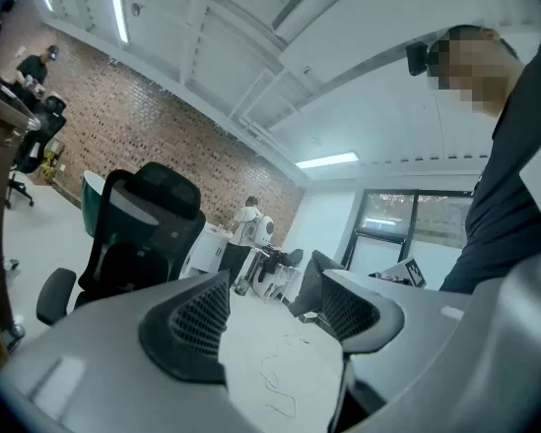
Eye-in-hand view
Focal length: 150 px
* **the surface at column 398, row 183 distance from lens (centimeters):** 206.2
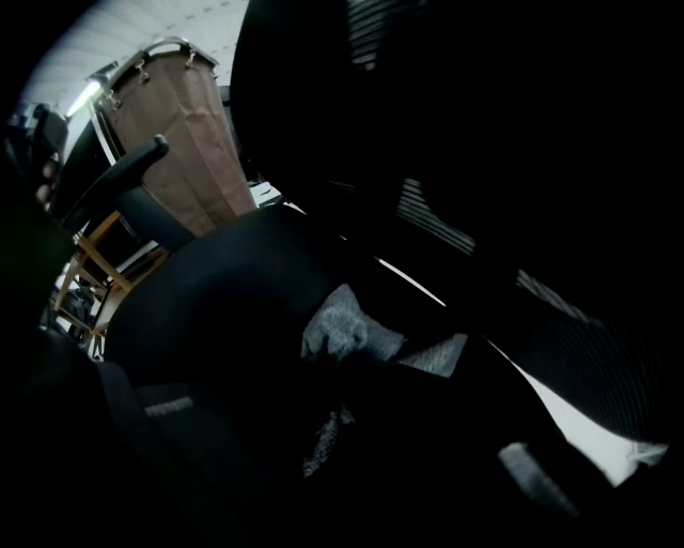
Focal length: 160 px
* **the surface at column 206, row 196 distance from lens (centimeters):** 44.5
